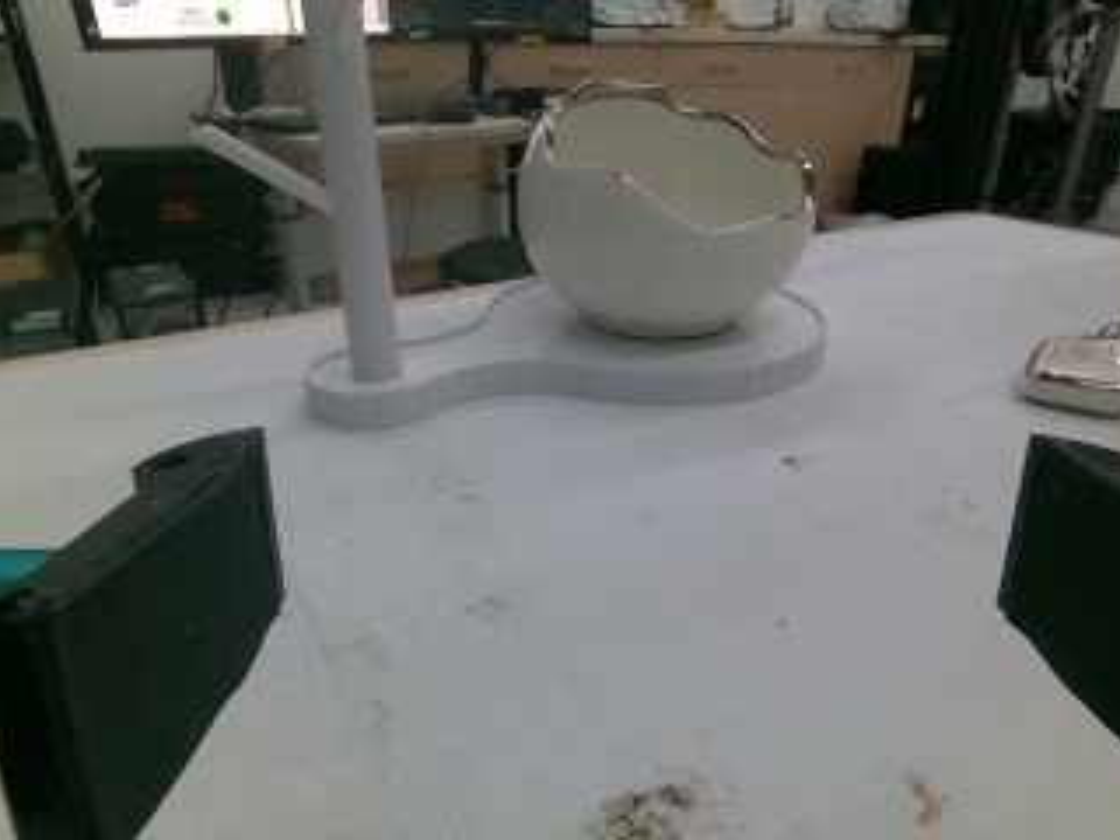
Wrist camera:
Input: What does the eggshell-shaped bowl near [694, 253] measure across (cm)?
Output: Around 12.2 cm across.
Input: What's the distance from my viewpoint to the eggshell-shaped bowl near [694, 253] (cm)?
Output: About 30.3 cm.
